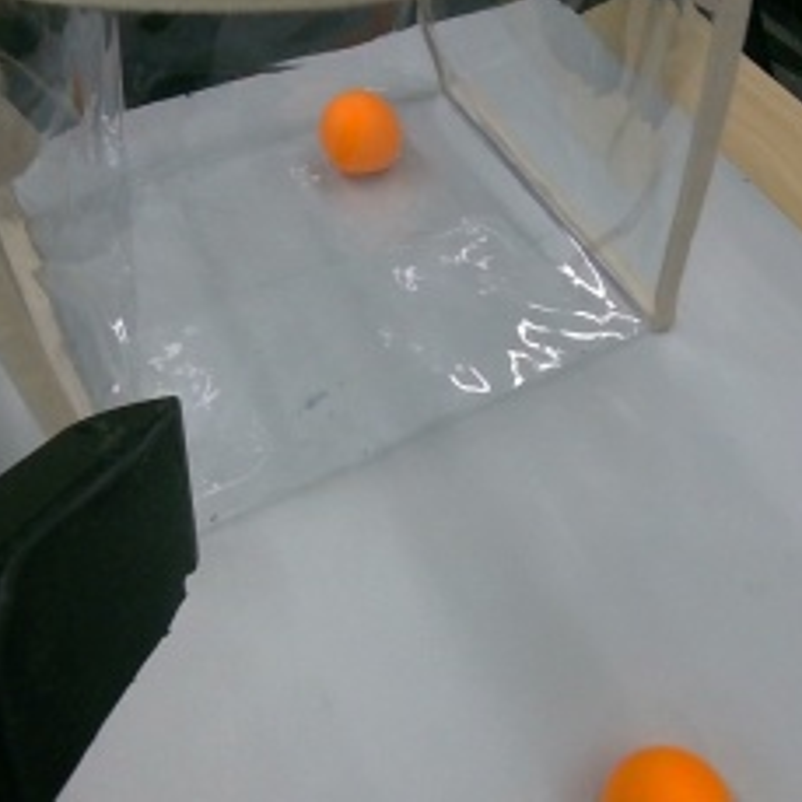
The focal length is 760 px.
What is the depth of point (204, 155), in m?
0.40
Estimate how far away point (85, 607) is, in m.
0.07
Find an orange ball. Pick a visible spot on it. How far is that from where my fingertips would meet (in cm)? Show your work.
Where the fingertips would meet: at (545, 424), depth ≈ 11.2 cm
Orange ball: at (358, 131), depth ≈ 39.0 cm
Ahead = object depth - fingertip depth = 39.0 - 11.2 = 27.8 cm
Right of the fingertips ≈ -7.4 cm
Down from the fingertips ≈ -13.4 cm
Distance = sqrt(ahead^2 + right^2 + down^2) = sqrt(27.8^2 + (-7.4)^2 + (-13.4)^2) = 31.7 cm
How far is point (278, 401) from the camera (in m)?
0.33
